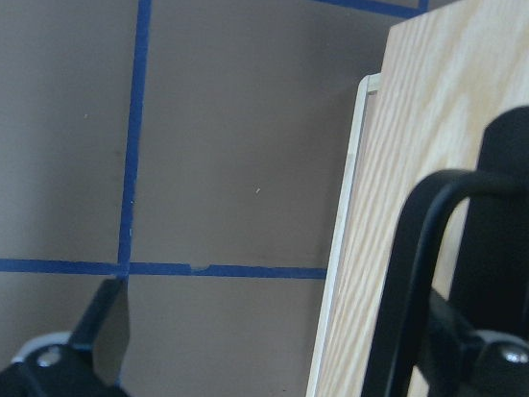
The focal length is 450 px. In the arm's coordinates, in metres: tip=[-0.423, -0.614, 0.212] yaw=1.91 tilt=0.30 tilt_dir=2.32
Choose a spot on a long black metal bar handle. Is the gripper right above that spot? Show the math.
Long black metal bar handle: at (431, 202)
Spot straight below the gripper: (179, 208)
Error right in the image ≈ 0.040 m
Error up in the image ≈ 0.035 m
Image right, in the arm's axes = (cos(yaw), sin(yaw)) = (cos(1.91), sin(1.91)) = (-0.333, 0.943)
Image up, in the arm's axes = (-sin(yaw), cos(yaw)) = (-0.943, -0.333)
Move = error right × image right + error up × image up = 0.040 × (-0.333, 0.943) + 0.035 × (-0.943, -0.333) = (-0.046, 0.026) m
Target = tip + move = (-0.423, -0.614) + (-0.046, 0.026) = (-0.469, -0.588) m
Distance to move = √((-0.046)² + 0.026²) = 0.053 m
Lined up (within 0.02 m)? 0.053 ≥ 0.02, so no
